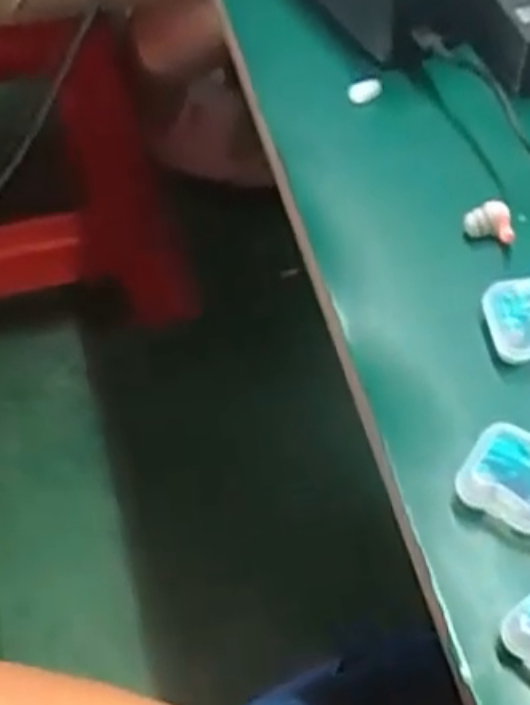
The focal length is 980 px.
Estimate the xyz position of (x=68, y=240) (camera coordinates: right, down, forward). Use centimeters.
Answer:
(-21.9, -12.3, 116.8)

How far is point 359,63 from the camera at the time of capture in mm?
491

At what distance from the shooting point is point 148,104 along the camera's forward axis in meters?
1.137

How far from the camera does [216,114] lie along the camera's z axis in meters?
1.119

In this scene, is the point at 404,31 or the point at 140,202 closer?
the point at 404,31

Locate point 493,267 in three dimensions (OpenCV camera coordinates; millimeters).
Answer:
(98, -36, 418)

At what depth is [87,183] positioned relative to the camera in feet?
4.266

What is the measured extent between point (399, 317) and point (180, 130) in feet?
2.606

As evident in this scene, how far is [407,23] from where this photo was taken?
1.533 feet

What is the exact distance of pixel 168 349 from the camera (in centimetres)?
124.3

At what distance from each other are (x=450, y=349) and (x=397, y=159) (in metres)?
0.110

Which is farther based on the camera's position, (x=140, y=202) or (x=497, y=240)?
(x=140, y=202)

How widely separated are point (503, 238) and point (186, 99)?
735mm

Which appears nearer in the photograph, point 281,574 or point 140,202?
point 281,574

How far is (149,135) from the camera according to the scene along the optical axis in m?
1.192

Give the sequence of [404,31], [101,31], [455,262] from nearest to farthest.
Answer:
[455,262], [404,31], [101,31]

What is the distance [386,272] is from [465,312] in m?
0.044

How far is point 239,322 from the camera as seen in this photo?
3.972ft

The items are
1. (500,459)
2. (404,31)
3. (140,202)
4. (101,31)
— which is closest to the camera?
(500,459)

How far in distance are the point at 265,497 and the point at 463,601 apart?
826mm

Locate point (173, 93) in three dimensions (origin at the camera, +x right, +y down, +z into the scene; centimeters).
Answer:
(-9.3, -27.1, 110.1)

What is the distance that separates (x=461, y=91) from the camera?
464 millimetres

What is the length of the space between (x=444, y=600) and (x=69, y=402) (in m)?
1.001
